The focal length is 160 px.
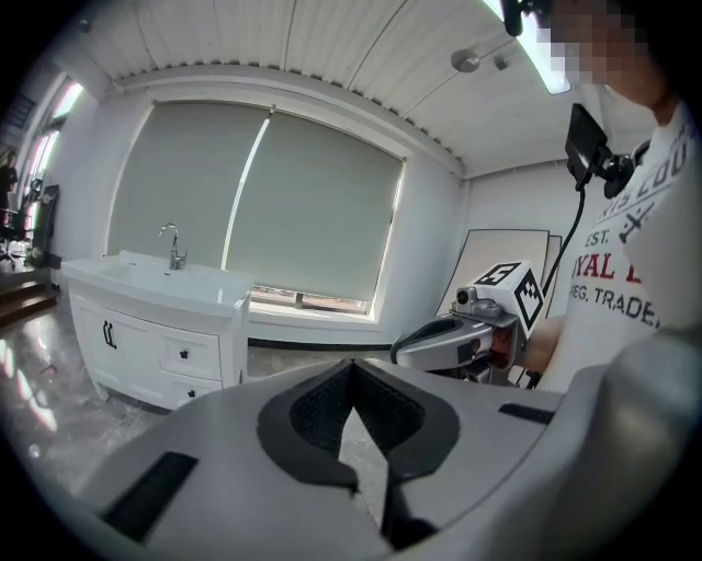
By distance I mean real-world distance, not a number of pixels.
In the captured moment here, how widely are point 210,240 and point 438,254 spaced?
2.819 m

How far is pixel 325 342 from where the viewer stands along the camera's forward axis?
1.785 metres

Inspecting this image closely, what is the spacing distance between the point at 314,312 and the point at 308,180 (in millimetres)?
1504

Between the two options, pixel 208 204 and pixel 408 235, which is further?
pixel 408 235

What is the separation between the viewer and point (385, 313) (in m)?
2.016

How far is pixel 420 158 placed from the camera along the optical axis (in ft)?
6.089

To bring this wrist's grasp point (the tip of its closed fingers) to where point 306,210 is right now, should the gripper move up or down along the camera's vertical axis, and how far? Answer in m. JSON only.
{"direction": "up", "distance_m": 0.812}

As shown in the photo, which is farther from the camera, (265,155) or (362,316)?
(362,316)

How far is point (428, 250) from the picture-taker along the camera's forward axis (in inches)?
83.34

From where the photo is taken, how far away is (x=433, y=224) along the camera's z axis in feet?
6.855

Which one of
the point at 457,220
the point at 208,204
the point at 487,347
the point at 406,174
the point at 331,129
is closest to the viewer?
the point at 487,347

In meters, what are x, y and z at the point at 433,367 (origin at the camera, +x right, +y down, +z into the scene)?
(0.081, 0.086, 0.142)

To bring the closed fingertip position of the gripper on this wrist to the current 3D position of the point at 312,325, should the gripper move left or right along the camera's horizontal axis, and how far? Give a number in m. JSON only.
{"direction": "left", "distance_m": 0.427}

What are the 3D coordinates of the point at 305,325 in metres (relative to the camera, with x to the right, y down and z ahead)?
(-0.483, 0.479, 1.670)

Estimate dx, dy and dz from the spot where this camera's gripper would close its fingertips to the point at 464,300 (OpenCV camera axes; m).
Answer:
(0.138, -0.027, 0.079)

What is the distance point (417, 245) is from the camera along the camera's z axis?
2.041 meters

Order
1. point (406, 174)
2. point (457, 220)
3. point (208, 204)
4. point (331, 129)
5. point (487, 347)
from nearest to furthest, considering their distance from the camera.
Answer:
point (487, 347) → point (208, 204) → point (331, 129) → point (406, 174) → point (457, 220)

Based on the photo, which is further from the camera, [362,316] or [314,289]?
[362,316]

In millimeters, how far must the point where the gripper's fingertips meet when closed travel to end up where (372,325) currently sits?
1948

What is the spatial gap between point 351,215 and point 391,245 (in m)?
0.620

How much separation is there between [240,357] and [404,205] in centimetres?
219.5

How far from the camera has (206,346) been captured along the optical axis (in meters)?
0.511

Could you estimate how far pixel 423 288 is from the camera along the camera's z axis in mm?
2188

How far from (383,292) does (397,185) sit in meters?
1.456

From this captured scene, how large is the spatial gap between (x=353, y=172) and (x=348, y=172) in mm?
72

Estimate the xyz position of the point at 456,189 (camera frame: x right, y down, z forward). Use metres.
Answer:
(1.666, -1.455, 2.170)

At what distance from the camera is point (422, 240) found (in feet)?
6.758
